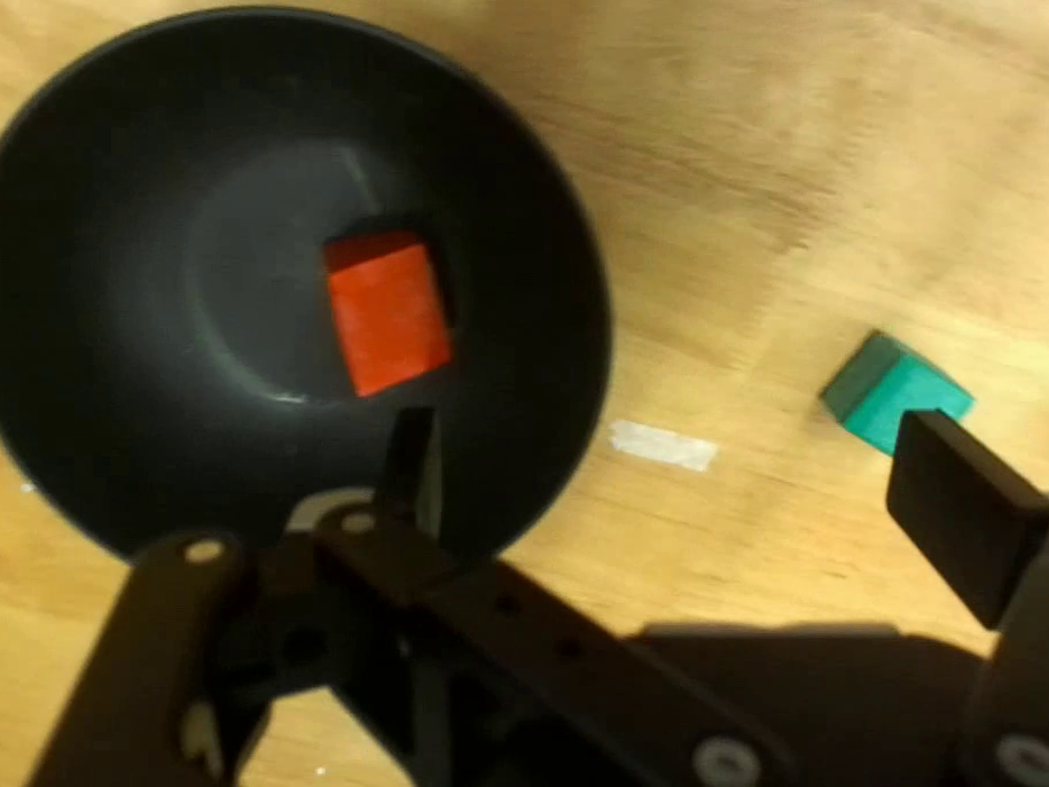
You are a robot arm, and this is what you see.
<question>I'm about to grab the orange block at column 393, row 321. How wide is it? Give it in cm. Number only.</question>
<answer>3.4</answer>
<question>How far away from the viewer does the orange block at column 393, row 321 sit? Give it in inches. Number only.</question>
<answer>10.4</answer>
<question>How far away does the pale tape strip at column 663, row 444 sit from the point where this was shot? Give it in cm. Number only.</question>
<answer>31.4</answer>
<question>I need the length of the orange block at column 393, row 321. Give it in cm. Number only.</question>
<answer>4.8</answer>
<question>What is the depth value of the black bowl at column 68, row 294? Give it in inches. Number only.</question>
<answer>10.1</answer>
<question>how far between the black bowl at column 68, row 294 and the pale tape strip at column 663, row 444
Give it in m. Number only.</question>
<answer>0.206</answer>
